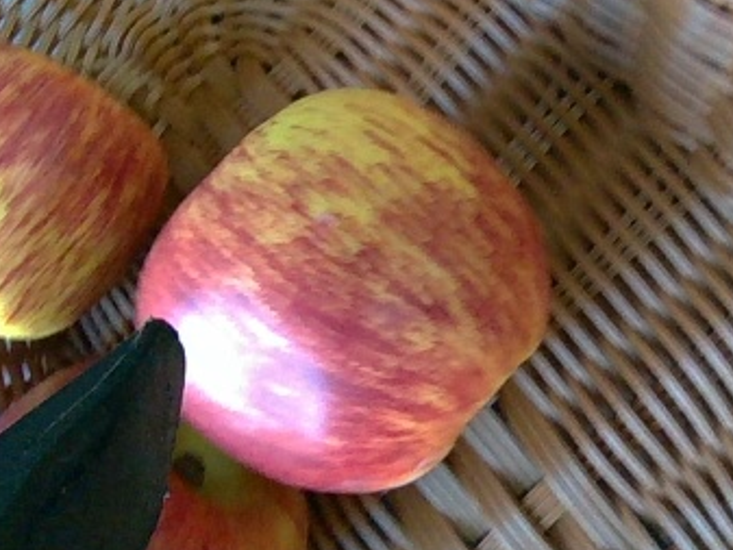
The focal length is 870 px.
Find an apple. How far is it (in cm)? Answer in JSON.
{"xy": [349, 279], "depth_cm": 14.2}
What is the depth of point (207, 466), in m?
0.162
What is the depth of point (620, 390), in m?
0.186
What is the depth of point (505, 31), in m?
0.207
